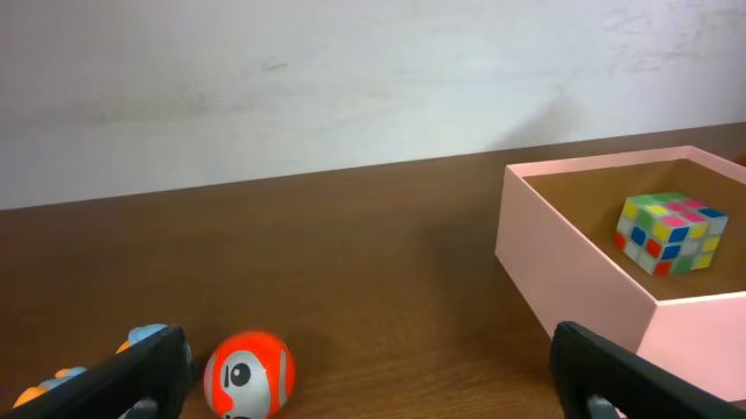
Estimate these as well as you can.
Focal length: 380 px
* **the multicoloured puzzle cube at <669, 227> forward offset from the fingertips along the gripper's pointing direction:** 20.9 cm
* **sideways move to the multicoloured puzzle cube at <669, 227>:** 25.0 cm to the right
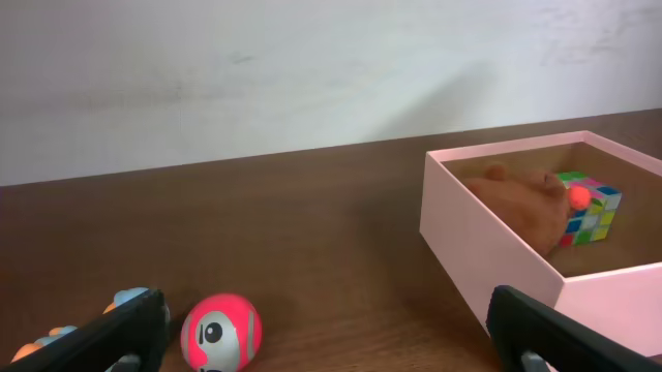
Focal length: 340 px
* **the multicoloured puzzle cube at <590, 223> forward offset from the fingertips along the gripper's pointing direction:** 21.7 cm
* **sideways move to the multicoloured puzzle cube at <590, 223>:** 26.1 cm to the right
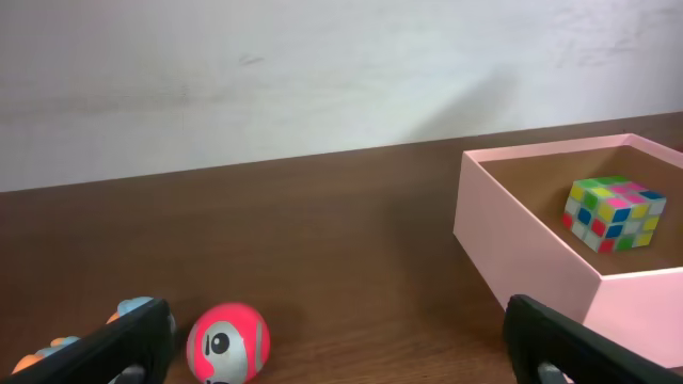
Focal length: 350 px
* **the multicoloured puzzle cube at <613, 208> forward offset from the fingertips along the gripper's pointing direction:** 20.9 cm
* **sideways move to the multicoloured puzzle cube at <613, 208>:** 25.0 cm to the right
